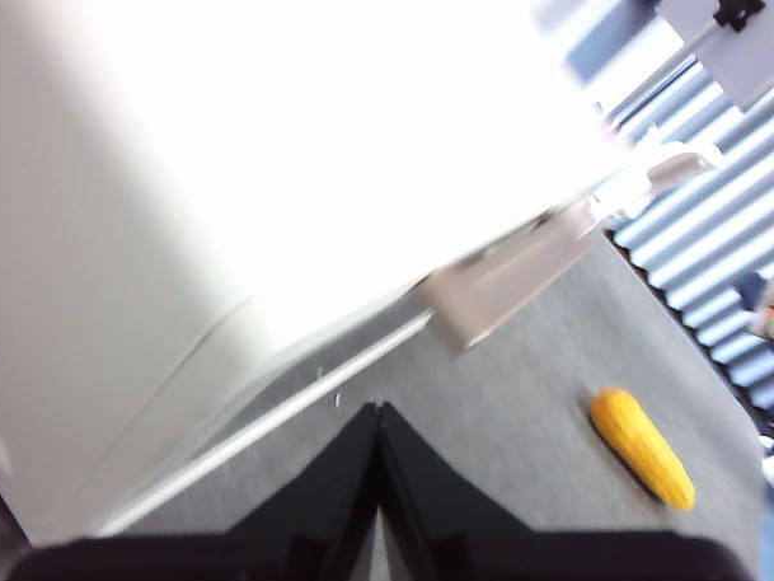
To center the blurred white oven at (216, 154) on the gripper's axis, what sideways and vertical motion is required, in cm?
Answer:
The gripper should go 3.6 centimetres left and 5.8 centimetres up.
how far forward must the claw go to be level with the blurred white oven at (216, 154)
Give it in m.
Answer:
Approximately 0.024 metres.
